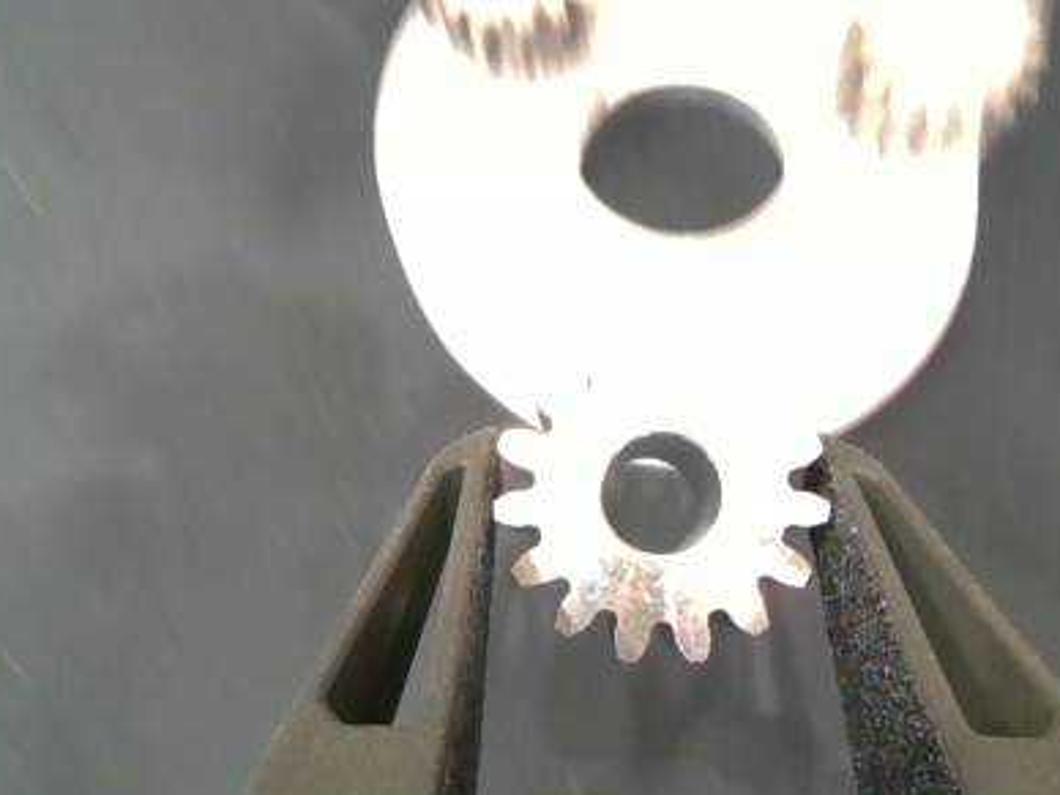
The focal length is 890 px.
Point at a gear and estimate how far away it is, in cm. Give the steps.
Location: (651, 586)
Edges: (644, 653), (673, 409)
Apparent size = √((673 - 644)² + (653 - 409)²) = 246 px
Real size ≈ 3.0 cm
Distance = focal length × real size / apparent size = 890 × 3.0 / 246 = 10.9 cm
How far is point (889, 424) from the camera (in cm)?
21.1
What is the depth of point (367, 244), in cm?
21.2
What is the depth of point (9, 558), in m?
0.195
